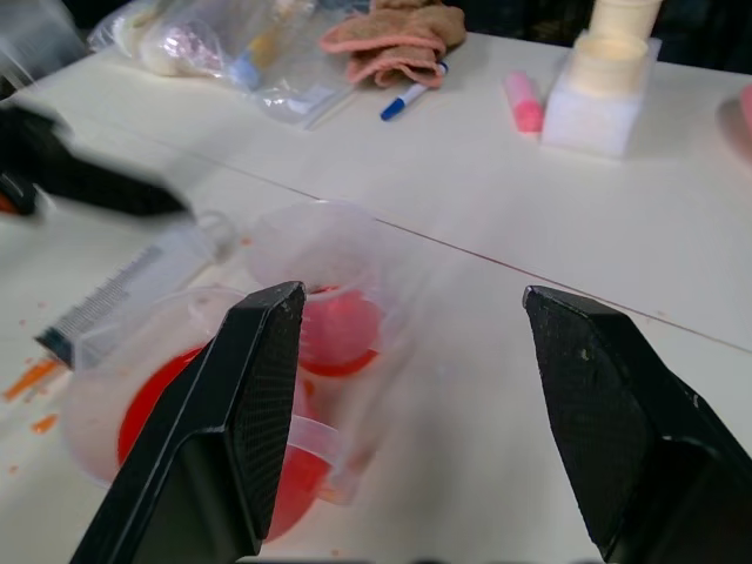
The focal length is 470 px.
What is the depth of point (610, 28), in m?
0.404
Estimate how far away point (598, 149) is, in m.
0.415
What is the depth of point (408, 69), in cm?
50.5
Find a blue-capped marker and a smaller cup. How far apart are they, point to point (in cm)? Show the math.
Blue-capped marker: pixel (403, 100), depth ≈ 49.4 cm
Smaller cup: pixel (606, 67), depth ≈ 38.7 cm
Offset across the image ≈ 16.4 cm
Depth offset = 49.4 - 38.7 = 10.7 cm
Total distance = √(offset across the image² + depth offset²) = √(16.4² + 10.7²) = 19.6 cm
